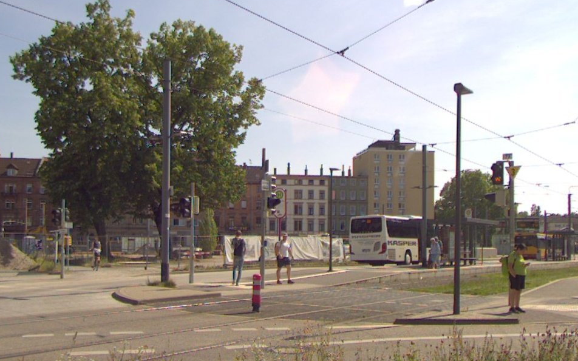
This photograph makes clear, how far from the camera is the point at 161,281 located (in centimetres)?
1886

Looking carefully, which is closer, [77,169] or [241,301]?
[241,301]

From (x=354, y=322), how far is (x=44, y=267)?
23.9m

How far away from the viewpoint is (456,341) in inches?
341

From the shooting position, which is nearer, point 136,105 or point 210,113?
point 136,105

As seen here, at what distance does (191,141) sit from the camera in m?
47.9

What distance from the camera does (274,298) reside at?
15422 mm

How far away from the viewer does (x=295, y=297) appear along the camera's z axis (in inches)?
623

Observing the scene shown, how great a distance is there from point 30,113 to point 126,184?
12640 millimetres

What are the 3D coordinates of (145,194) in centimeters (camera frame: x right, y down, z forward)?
(-1255, 114, 5114)

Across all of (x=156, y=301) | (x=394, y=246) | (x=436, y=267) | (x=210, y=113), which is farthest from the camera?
(x=210, y=113)

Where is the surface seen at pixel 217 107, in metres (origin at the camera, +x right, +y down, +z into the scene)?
(-6.79, -6.65, 56.53)

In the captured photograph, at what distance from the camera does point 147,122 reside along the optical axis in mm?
56028

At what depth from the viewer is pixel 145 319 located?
35.9ft

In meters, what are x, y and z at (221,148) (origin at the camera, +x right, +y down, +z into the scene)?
(-5.73, -2.59, 50.00)

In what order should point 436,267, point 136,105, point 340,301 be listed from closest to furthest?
1. point 340,301
2. point 436,267
3. point 136,105

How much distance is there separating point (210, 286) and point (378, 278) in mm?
8489

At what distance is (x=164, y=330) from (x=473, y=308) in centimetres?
681

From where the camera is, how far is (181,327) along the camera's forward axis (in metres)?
9.88

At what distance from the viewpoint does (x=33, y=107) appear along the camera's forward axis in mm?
52704

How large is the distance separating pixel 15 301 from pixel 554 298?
44.0ft

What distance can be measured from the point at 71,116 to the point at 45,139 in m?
6.03

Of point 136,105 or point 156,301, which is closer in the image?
point 156,301
